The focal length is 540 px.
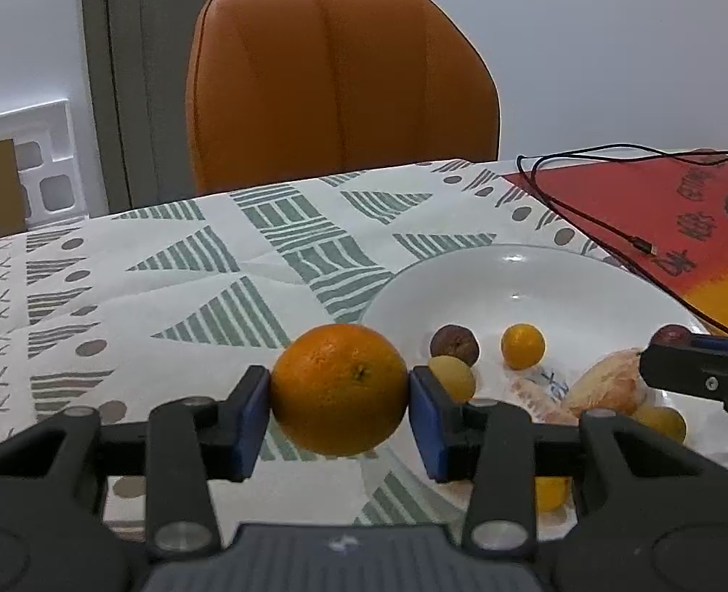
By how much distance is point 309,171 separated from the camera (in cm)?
70.2

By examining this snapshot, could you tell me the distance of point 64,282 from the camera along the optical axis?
1.079ft

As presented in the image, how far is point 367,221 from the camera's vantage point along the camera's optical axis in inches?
15.99

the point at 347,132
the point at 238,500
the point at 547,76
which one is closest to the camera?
the point at 238,500

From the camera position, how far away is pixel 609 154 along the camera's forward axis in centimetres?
61.2

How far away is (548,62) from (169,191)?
1176mm

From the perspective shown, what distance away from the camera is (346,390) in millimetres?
140

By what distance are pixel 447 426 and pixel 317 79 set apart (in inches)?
26.05

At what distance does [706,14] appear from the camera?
633mm

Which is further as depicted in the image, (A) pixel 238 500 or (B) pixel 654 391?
(B) pixel 654 391

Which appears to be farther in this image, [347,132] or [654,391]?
[347,132]

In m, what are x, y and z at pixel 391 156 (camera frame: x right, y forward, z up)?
(0.042, 0.771, 0.203)

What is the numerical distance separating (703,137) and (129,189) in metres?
1.519

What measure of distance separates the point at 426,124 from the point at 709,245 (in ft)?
1.497

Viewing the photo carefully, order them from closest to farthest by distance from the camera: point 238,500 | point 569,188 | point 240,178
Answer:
point 238,500 → point 569,188 → point 240,178

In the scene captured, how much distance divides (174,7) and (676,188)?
1.363 m

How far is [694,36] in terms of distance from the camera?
66.9 cm

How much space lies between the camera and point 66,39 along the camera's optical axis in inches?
47.51

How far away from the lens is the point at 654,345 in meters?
0.196

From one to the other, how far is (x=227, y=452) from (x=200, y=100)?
540 millimetres

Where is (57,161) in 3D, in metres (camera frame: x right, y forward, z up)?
(-0.890, 1.355, 0.376)

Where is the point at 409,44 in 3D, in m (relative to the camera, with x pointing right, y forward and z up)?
(0.068, 0.721, 0.362)

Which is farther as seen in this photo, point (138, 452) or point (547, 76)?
point (547, 76)
